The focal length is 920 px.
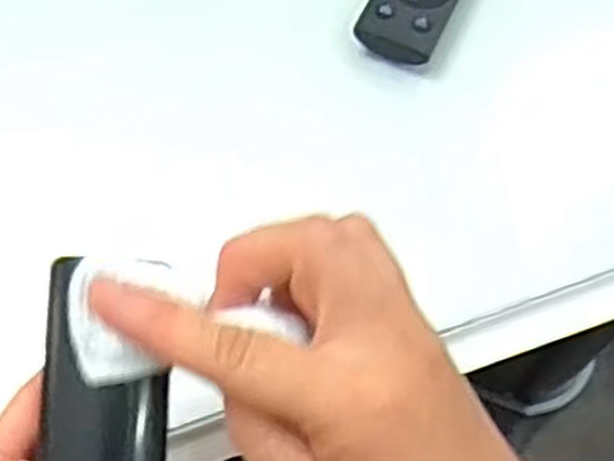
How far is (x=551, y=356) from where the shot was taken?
0.644m

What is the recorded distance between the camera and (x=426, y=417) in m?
0.258

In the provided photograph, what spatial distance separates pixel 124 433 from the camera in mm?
273

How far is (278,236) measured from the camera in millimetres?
264

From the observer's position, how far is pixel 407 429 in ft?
0.832

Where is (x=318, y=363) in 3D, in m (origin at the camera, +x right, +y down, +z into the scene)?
(0.003, 0.037, 0.254)

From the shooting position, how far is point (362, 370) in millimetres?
254

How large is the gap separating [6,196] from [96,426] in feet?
0.569

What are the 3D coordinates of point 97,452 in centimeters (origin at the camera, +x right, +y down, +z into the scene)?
(-6.3, 6.7, 27.1)

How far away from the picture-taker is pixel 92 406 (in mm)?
273

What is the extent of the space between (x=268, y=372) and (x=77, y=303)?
5.9 centimetres

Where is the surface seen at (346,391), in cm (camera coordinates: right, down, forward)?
(1.1, 4.5, 25.1)

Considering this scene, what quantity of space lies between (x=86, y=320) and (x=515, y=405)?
1.494 feet

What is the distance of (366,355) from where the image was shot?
0.841ft

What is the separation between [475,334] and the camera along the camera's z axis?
0.409 metres
